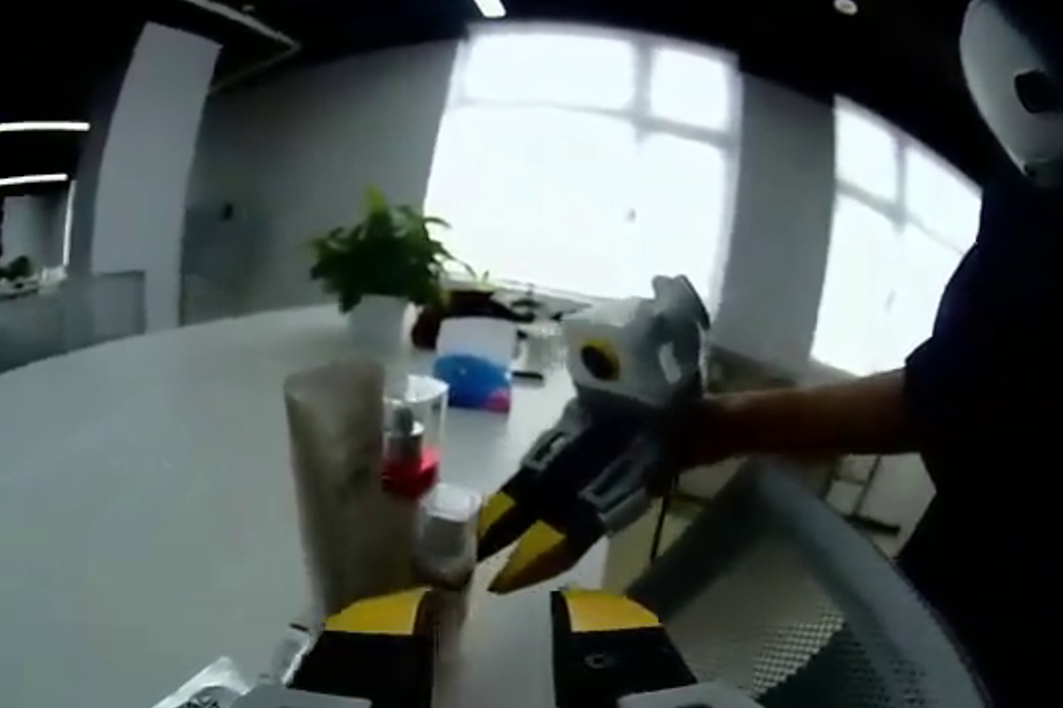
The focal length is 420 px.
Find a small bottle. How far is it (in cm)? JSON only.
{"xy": [447, 510], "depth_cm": 18.2}
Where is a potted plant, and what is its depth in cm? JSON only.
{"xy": [381, 262], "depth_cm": 88.7}
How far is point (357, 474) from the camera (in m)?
0.153
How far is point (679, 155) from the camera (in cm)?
175.0
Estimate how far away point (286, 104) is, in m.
2.128
